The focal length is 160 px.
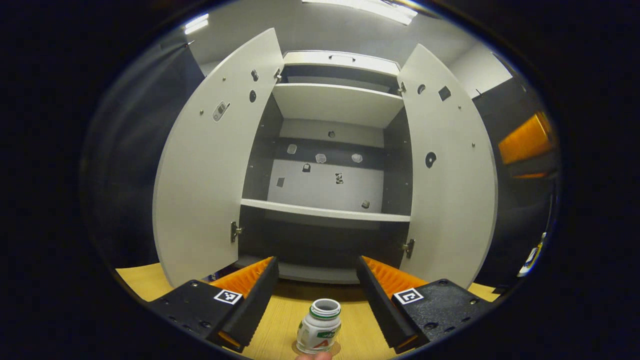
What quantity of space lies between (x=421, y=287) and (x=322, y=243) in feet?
1.91

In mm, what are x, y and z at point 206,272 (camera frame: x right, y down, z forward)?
(-229, 207, 213)

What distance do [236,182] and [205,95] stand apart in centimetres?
23.5

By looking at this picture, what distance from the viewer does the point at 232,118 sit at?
11.01 inches

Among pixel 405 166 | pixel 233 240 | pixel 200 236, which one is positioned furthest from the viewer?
pixel 405 166

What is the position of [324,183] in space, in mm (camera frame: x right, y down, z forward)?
(24, 3, 663)

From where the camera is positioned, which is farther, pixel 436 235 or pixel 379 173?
pixel 379 173

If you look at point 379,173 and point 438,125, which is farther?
point 379,173

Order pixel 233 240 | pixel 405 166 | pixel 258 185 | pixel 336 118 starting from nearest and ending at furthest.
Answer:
pixel 233 240 → pixel 405 166 → pixel 258 185 → pixel 336 118

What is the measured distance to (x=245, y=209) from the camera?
0.41 meters

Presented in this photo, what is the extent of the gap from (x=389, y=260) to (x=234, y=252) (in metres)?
0.47

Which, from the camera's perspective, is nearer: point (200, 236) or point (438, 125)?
point (200, 236)

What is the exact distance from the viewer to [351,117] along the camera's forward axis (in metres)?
0.63

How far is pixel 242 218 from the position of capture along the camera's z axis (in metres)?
0.39

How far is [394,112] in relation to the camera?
0.52 metres

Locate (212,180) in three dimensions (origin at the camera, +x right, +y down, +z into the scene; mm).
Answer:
(-200, -5, 253)

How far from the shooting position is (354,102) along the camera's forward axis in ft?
1.70

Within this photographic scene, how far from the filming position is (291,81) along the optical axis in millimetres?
591

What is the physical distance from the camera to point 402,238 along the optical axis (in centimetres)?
39.5

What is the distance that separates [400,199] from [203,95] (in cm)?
59.3

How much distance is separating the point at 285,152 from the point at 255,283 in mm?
635

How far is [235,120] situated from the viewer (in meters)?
0.29

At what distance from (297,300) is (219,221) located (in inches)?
16.34
